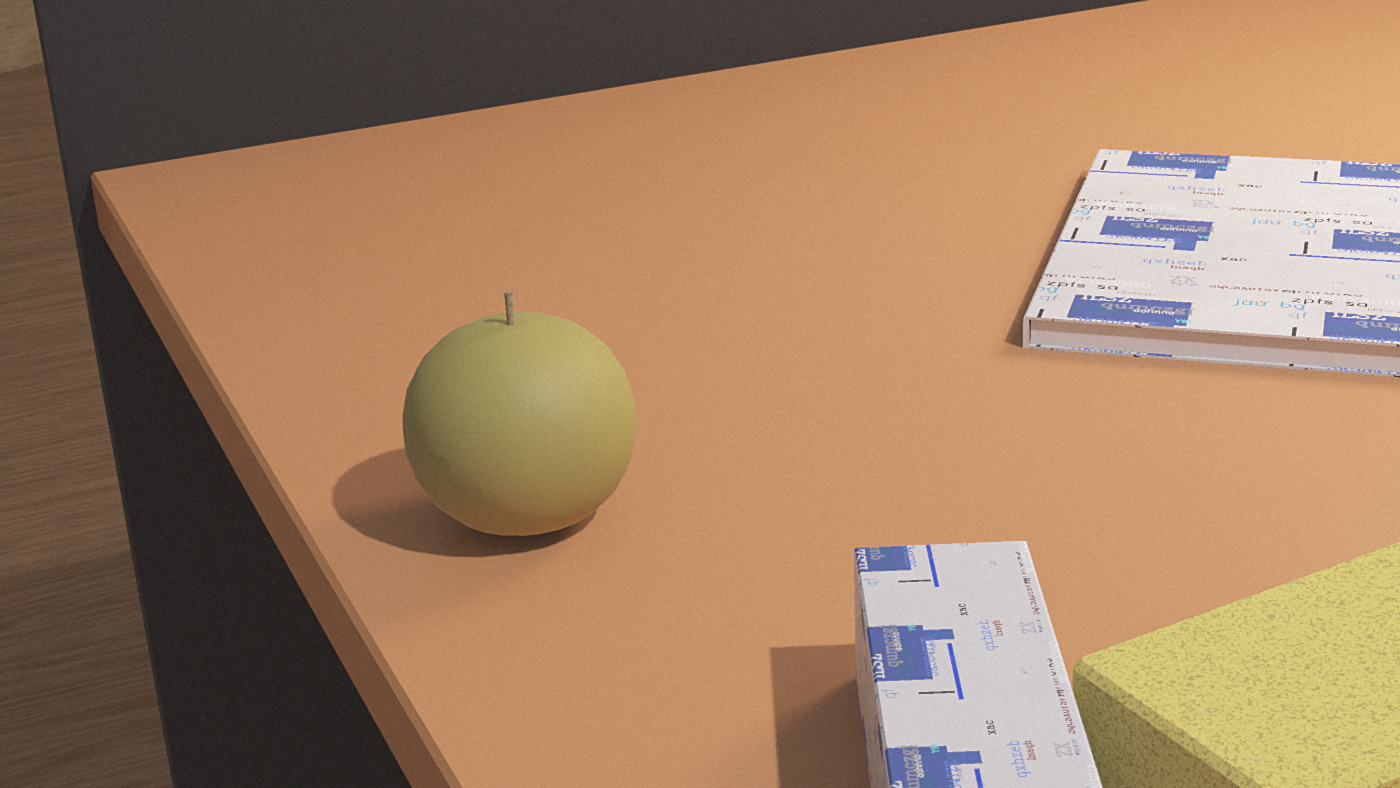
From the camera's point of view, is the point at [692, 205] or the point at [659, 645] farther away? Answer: the point at [692, 205]
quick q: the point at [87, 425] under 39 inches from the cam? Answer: no
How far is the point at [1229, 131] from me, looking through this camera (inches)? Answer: 38.0 inches
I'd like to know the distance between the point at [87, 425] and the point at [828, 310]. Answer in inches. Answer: 66.9 inches
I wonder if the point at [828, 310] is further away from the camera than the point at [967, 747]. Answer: yes
